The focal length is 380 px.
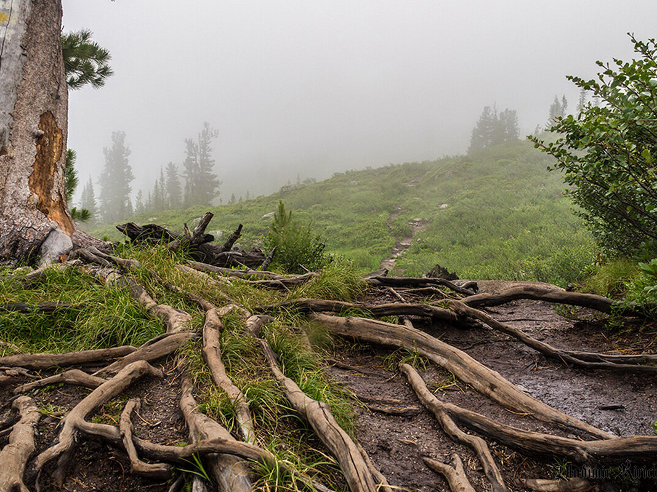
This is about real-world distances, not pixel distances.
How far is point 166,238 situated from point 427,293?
15.3 feet

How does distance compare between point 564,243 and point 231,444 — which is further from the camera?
point 564,243

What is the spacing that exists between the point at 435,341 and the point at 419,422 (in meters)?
1.20

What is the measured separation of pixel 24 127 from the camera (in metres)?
6.17

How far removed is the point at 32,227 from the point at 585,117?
8.23 m

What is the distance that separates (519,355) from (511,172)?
4212 centimetres

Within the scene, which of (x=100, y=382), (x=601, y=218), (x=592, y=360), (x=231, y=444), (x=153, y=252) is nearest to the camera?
(x=231, y=444)

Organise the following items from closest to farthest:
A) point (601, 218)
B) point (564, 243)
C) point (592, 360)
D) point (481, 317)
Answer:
point (592, 360) → point (481, 317) → point (601, 218) → point (564, 243)

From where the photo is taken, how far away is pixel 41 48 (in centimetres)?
647

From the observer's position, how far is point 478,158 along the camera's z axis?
4997 cm

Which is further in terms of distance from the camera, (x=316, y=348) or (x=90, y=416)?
(x=316, y=348)

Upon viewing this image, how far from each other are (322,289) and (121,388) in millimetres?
3070

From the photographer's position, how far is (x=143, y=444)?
2098mm

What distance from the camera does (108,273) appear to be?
4.94 metres

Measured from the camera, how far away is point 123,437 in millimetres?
2151

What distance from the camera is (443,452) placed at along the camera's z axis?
8.32 feet

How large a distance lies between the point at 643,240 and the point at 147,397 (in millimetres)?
6467

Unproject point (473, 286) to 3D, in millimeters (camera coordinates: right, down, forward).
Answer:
(2664, 741, 6849)

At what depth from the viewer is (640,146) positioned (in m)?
4.39

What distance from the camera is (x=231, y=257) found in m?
7.67

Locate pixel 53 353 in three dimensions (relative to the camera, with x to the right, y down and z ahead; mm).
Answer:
(-2466, 964, 3404)

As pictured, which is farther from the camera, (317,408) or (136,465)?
(317,408)

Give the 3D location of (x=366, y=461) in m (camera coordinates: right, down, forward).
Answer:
(0.21, 1.19, 2.08)
